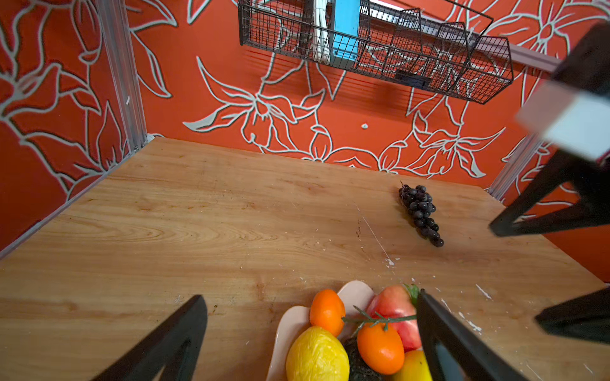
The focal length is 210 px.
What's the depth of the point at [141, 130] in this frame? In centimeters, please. 58.0 cm or so.
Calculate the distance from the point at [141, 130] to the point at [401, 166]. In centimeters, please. Somewhere around 79.1 cm.
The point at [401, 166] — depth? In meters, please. Depth: 0.734 m.
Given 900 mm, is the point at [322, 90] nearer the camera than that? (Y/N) Y
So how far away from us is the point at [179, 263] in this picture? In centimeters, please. 31.6 cm.
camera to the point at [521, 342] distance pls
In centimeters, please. Maybe 32.9 cm.
